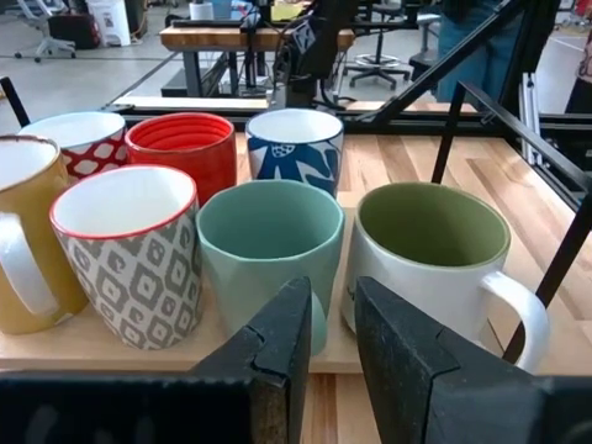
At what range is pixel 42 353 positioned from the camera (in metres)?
0.28

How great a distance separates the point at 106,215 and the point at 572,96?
3.71 meters

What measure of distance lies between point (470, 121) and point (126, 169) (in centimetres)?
66.4

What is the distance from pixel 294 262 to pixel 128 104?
735mm

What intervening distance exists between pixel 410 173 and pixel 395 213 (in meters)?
0.34

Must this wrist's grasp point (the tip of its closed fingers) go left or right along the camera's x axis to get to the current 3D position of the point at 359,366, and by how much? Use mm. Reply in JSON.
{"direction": "right", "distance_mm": 32}

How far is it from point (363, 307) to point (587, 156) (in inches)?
33.17

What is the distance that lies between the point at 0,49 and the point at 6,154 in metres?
5.99

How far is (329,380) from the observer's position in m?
0.31

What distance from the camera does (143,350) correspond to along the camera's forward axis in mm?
277

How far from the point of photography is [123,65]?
4.62 meters

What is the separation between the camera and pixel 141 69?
14.639 ft

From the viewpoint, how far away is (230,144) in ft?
1.10

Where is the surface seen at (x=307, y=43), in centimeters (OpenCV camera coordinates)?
(1.8, -27.6, 61.9)

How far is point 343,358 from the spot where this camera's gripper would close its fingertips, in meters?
0.18

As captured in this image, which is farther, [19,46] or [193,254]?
[19,46]

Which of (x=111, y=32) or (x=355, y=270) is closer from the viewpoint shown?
(x=355, y=270)

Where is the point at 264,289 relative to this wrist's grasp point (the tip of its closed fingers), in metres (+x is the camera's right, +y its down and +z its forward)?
(-0.029, 0.016, 0.108)

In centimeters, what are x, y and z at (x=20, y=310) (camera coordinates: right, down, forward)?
(-19.0, 6.1, 27.4)

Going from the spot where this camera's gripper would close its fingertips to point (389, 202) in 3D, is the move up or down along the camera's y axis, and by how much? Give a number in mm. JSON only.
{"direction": "up", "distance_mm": 34}

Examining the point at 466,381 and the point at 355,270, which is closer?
the point at 466,381

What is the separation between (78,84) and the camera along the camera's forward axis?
3.99 meters

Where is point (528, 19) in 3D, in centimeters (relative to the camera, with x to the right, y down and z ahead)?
(37.0, -32.2, 62.6)

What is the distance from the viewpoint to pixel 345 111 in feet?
2.51

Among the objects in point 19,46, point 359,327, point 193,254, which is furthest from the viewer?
point 19,46

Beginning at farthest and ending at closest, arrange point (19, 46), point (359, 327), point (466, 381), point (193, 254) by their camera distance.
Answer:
1. point (19, 46)
2. point (193, 254)
3. point (359, 327)
4. point (466, 381)

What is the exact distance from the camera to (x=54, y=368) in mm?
276
